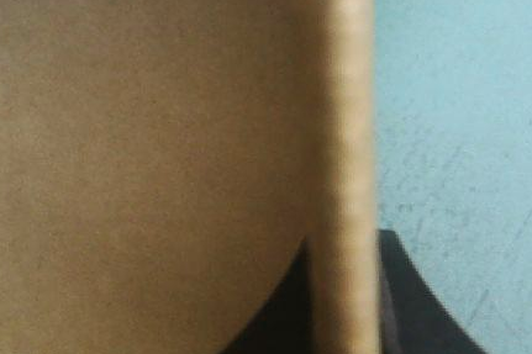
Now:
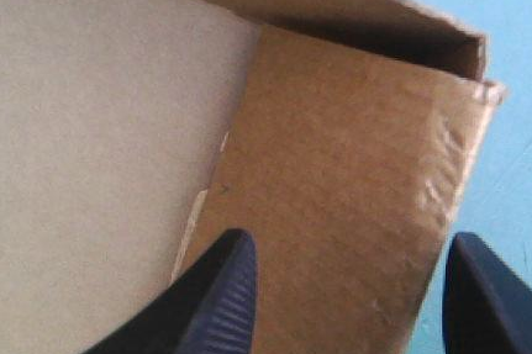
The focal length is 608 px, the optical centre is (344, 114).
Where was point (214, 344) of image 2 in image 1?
on the gripper
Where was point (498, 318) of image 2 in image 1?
on the gripper
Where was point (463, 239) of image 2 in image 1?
on the gripper
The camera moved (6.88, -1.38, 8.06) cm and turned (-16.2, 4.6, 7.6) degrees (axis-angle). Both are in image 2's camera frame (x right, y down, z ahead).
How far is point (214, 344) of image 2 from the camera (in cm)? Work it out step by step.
Same point in image 1: it moves with the camera, so can't triangulate
Estimated depth: about 8.9 cm
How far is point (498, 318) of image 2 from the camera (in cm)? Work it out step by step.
Same point in image 1: it moves with the camera, so can't triangulate
Estimated depth: about 8.8 cm
